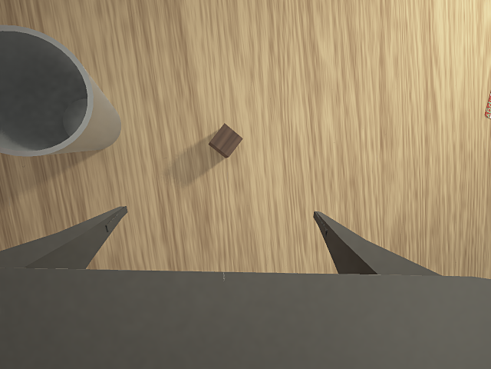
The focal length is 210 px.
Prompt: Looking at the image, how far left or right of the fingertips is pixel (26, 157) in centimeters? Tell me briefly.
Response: Best guess: 18.2 cm left.

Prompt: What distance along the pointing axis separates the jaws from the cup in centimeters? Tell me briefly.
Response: About 8.1 cm.

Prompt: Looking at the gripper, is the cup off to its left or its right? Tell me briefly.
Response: Should be left.

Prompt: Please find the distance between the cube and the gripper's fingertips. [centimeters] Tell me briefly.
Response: Around 10.4 cm to the cube.

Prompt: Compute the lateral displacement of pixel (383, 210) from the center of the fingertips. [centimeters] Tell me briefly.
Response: 20.2 cm right.

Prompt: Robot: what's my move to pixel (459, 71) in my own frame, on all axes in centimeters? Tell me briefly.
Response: To get to pixel (459, 71): 31.9 cm right, 9.0 cm up and 22.9 cm forward.

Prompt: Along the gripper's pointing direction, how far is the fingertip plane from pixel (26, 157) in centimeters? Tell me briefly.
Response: About 8.2 cm along the axis.

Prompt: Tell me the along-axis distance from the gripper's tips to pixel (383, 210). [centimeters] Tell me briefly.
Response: Approximately 14.2 cm.

